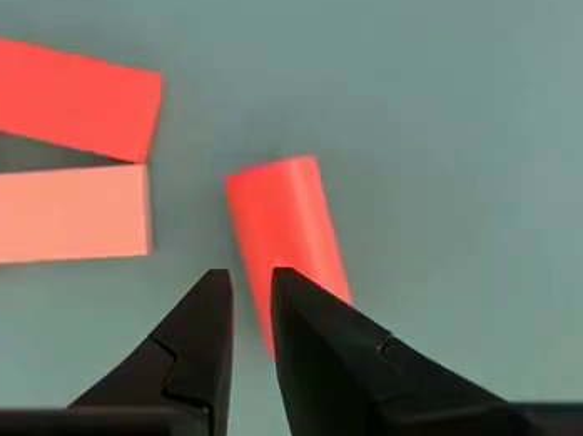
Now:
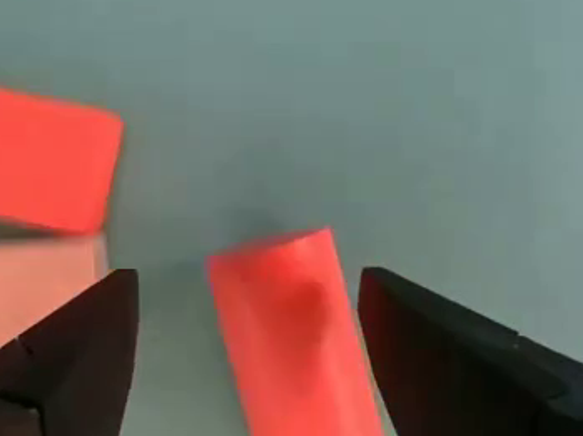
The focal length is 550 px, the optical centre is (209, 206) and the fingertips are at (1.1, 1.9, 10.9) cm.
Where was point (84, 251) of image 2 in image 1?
[135, 174]
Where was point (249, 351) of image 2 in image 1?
[253, 244]
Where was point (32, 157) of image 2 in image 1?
[100, 105]
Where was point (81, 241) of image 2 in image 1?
[132, 167]
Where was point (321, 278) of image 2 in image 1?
[305, 192]
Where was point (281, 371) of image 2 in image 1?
[274, 258]
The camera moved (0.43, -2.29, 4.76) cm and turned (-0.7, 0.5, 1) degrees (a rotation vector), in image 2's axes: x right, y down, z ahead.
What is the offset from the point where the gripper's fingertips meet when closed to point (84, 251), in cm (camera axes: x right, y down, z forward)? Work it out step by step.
In image 1: (135, 174)
Lens distortion: small
With the camera's turn undone = (135, 174) rotated by (0.7, -0.5, -1) degrees = (129, 169)
Disparity in y = 169 - 251 = -82 px
Pixels from centre = 169 - 206 = -37 px
Depth = (focal length * move down - pixels from centre * move ahead) / disparity = (550 * (-2.29) - (-37) * 4.76) / (-82) = (-1259.5 - (-176.12)) / (-82) = -1083.38 / (-82) = 13.2 cm
Right of the camera = (x - centre x) * depth / focal length = (84 - 209) * 13.2 / 550 = -3.0 cm
Down from the camera = (y - centre y) * depth / focal length = (251 - 206) * 13.2 / 550 = 1.1 cm
Offset = (right, down, depth) - fingertips = (-3.0, 1.1, 13.2) - (1.1, 1.9, 10.9) = (-4.1, -0.8, 2.3) cm
Between the fingers? no
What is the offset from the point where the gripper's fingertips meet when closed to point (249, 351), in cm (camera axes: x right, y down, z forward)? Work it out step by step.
In image 1: (253, 244)
Lens distortion: small
With the camera's turn undone = (253, 244) rotated by (0.7, -0.5, -1) degrees = (249, 237)
Disparity in y = 237 - 351 = -114 px
Pixels from centre = 237 - 206 = 31 px
Depth = (focal length * move down - pixels from centre * move ahead) / disparity = (550 * (-2.29) - 31 * 4.76) / (-114) = (-1259.5 - 147.56) / (-114) = -1407.06 / (-114) = 12.3 cm
Right of the camera = (x - centre x) * depth / focal length = (249 - 209) * 12.3 / 550 = 0.9 cm
Down from the camera = (y - centre y) * depth / focal length = (351 - 206) * 12.3 / 550 = 3.2 cm
Offset = (right, down, depth) - fingertips = (0.9, 3.2, 12.3) - (1.1, 1.9, 10.9) = (-0.2, 1.3, 1.4) cm
Between the fingers? no
